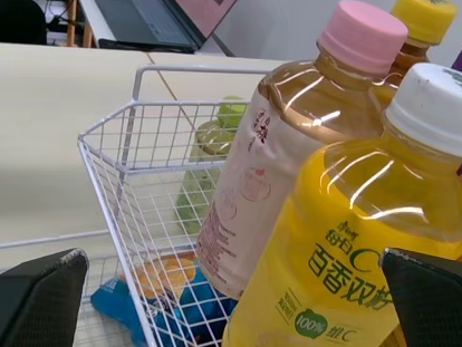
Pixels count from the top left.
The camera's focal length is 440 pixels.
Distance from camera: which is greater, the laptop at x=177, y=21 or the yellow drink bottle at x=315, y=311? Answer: the laptop
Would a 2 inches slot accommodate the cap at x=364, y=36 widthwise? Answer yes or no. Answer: yes
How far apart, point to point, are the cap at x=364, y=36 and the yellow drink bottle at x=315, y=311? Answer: approx. 4.4 inches
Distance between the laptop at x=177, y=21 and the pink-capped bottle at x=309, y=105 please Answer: approx. 48.6 inches
